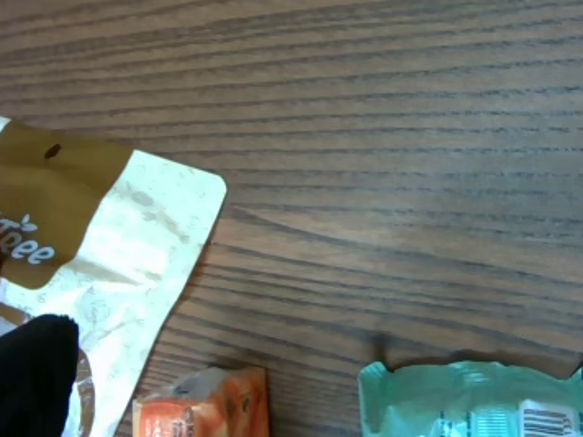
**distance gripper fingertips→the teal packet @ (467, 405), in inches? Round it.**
approximately 4 inches

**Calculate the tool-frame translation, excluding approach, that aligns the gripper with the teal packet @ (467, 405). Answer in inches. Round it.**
2 inches right and 3 inches down

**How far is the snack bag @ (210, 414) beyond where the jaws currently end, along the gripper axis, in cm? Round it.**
approximately 3 centimetres

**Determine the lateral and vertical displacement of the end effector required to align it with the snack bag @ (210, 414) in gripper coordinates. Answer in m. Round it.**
0.04 metres left and 0.06 metres down

